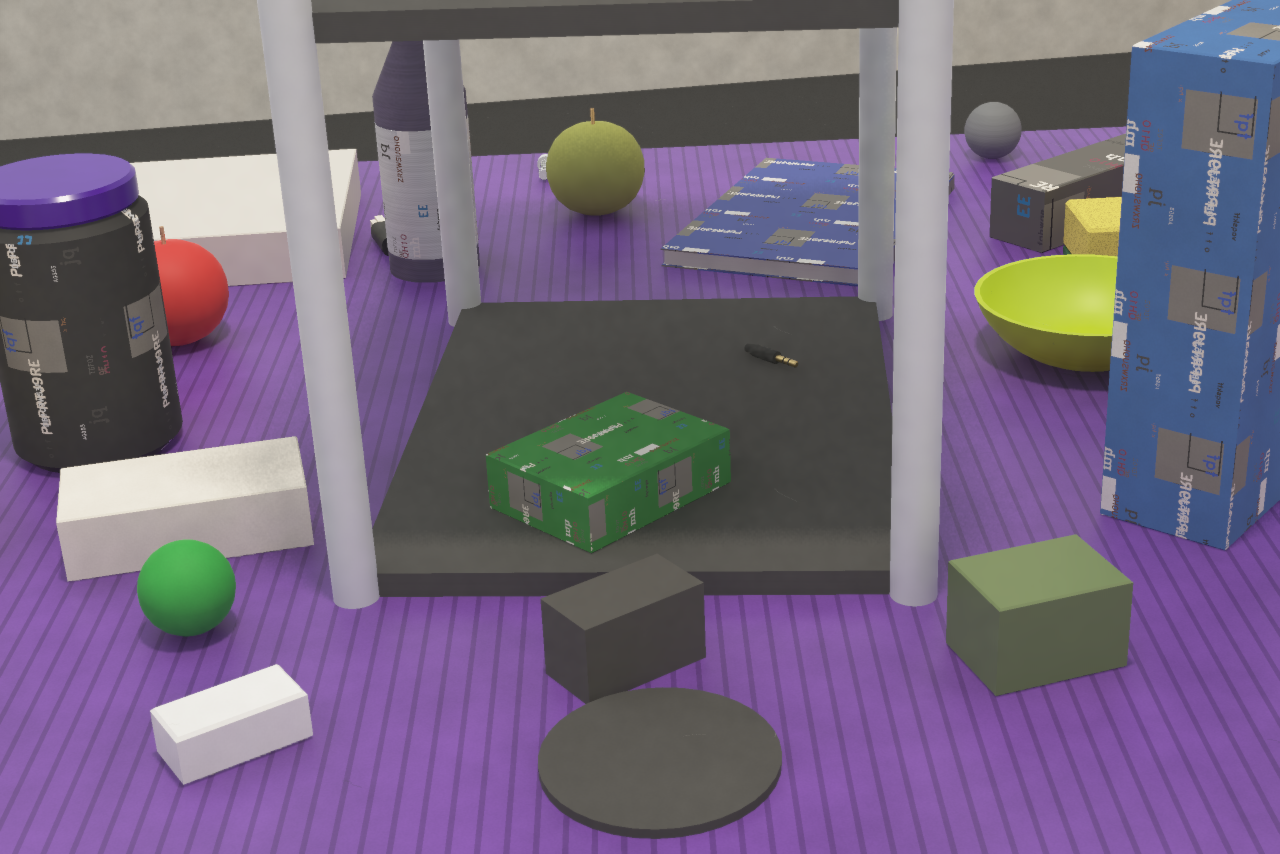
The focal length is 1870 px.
distant one of the coaster at (659,763), the box at (608,470) - The box.
the ball at (186,587)/the surface at (334,151) farther from lens - The surface at (334,151).
sensor-to-surface at (319,397) distance - 75.3 centimetres.
